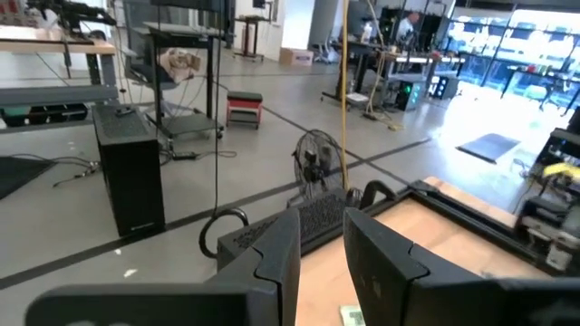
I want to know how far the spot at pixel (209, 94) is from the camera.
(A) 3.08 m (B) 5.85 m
A
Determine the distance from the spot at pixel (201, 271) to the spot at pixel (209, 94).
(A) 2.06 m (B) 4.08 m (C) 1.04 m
A
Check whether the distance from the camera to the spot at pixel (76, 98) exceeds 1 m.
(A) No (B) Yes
B
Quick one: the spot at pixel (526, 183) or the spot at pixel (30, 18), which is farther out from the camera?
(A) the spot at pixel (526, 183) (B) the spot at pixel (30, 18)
A
